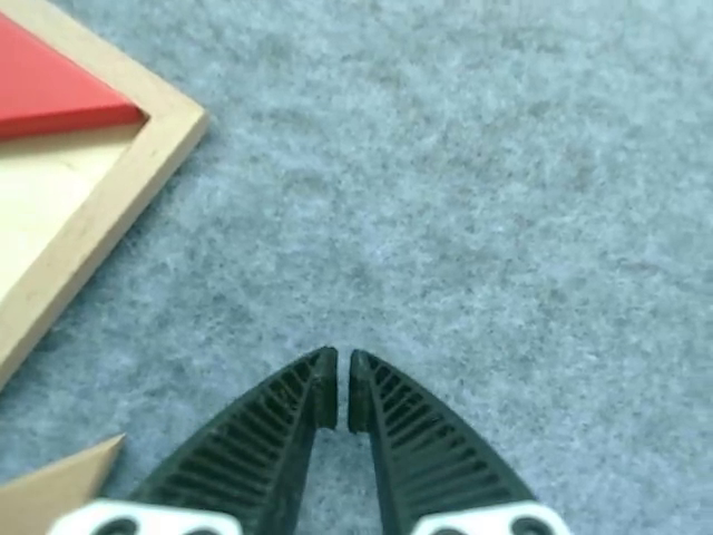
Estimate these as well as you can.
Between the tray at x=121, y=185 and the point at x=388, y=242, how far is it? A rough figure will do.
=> The vector from the point at x=388, y=242 to the tray at x=121, y=185 has a length of 3 in.
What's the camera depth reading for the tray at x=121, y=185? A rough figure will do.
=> The depth of the tray at x=121, y=185 is 5 in.
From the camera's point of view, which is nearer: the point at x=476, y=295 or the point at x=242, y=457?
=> Of the two, the point at x=476, y=295 and the point at x=242, y=457, the one nearest the camera is the point at x=242, y=457.
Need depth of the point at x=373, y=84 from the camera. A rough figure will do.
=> From the viewpoint of this photo, the point at x=373, y=84 is 6 in away.
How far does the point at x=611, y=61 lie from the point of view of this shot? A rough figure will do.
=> In this image, the depth of the point at x=611, y=61 is roughly 6 in.
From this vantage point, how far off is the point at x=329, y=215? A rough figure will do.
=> From where the picture was taken, the point at x=329, y=215 is about 5 in away.
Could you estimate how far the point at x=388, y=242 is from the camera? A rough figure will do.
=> The distance between the camera and the point at x=388, y=242 comes out to 5 in.
